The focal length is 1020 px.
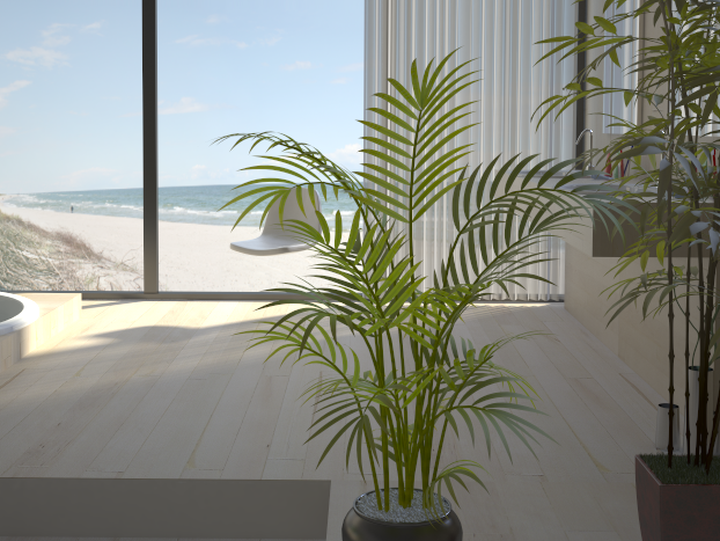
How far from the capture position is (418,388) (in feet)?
6.98

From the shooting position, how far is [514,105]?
569 centimetres

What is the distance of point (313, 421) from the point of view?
3579mm

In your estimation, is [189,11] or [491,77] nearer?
[491,77]

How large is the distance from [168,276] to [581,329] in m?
11.7

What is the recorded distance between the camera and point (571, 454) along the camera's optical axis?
3243mm

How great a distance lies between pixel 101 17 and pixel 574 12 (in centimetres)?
1122

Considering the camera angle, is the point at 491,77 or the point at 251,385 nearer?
the point at 251,385

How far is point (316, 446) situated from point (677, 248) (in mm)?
1313

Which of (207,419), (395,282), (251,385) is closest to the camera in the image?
(395,282)

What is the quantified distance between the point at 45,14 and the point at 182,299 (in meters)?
10.5

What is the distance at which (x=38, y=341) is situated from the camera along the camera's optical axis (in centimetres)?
471

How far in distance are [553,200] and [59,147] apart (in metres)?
14.3

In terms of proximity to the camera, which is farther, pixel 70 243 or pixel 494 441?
pixel 70 243

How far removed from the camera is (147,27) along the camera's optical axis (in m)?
5.74

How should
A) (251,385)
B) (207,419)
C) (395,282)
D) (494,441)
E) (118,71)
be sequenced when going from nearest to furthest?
(395,282), (494,441), (207,419), (251,385), (118,71)

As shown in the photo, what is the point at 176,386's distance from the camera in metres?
4.03

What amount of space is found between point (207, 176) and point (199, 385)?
12241mm

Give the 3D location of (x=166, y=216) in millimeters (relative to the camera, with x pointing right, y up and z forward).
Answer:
(-3032, 853, 15973)

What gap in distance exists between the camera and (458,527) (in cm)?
221

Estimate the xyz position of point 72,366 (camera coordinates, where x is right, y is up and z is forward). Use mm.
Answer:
(-1205, -400, 4330)

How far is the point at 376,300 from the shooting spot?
2.10 metres

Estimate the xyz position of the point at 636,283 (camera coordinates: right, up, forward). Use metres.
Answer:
(1.14, -0.05, 4.26)
